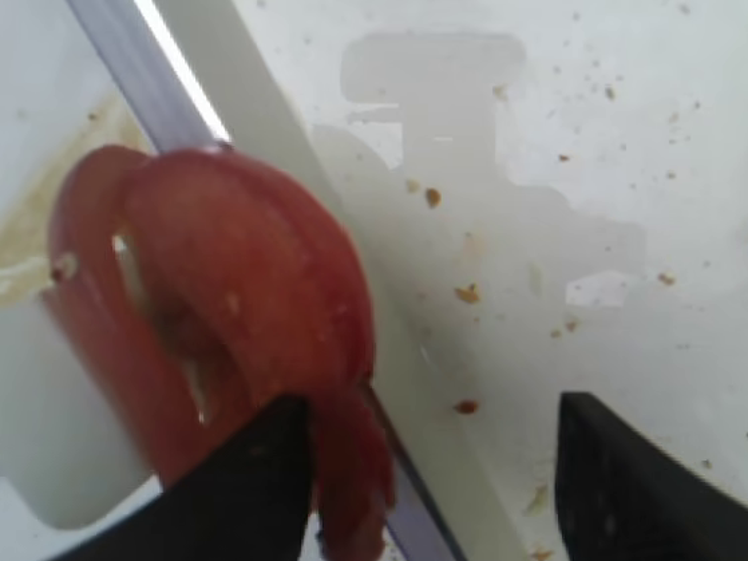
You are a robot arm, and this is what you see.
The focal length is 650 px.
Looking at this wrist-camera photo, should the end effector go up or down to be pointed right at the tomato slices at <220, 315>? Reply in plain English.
In the wrist camera frame, the gripper points at the tomato slices at <220, 315> by going up.
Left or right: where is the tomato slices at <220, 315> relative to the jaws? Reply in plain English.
The tomato slices at <220, 315> are positioned to the gripper's left.
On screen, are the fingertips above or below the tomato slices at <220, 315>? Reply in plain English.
The fingertips appear below the tomato slices at <220, 315> in the image.
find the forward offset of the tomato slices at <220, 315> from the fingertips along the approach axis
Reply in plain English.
Along the gripper's pointing direction, the tomato slices at <220, 315> lie ahead of the fingertips by 0.007 metres.
